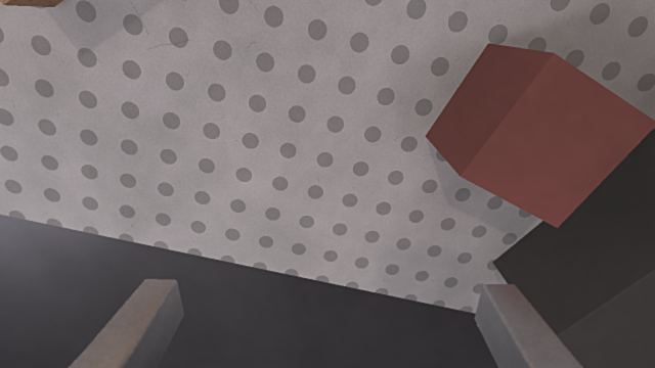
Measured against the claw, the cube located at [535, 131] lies right.
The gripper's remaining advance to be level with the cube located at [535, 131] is 4.4 cm.
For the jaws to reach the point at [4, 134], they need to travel 16.2 cm to the left, 2.2 cm up and 8.8 cm forward.
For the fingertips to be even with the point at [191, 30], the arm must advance 9.0 cm.
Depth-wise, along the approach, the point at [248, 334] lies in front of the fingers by 9.3 cm.
